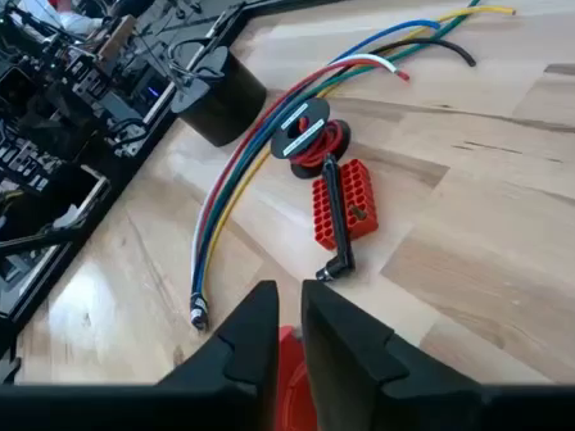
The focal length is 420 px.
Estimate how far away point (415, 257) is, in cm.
26.4
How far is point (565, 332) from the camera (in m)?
0.189
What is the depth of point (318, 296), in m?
0.096
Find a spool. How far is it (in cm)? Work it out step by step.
Pixel: (220, 99)
Endpoints: (194, 128), (246, 68)
Size in the image = √((246 - 194)² + (128 - 68)²) = 79 px
Physical size ≈ 9.9 cm
Distance = focal length × physical size / size in the image = 420 × 9.9 / 79 = 52.6 cm
